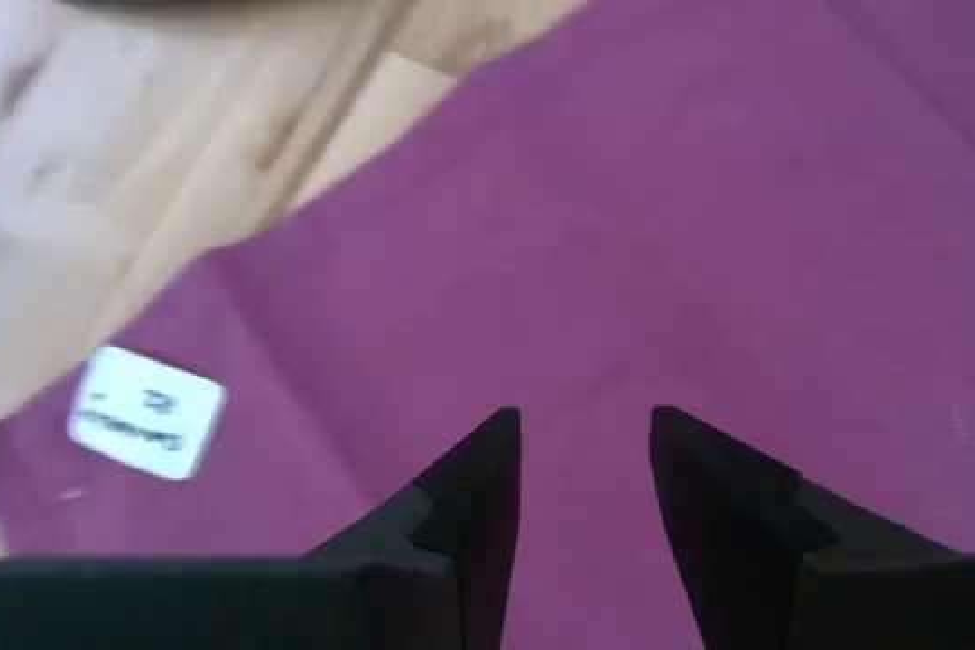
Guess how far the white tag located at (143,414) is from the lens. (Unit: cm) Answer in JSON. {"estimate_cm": 20.2}
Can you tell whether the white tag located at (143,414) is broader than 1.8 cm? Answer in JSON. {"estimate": true}
